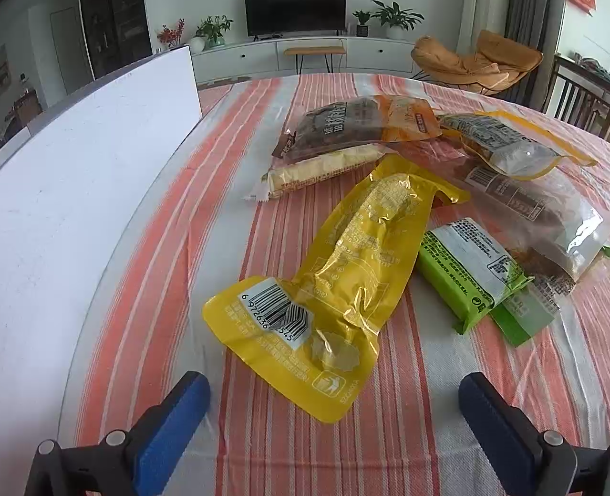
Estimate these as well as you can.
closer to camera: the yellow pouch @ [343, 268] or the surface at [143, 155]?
the yellow pouch @ [343, 268]
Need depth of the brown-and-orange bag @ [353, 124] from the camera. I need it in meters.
0.208 m
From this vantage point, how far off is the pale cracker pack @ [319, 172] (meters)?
0.176 m
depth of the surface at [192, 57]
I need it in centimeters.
216.8 cm
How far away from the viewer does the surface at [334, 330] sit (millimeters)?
103 mm
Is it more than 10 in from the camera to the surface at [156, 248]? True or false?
false
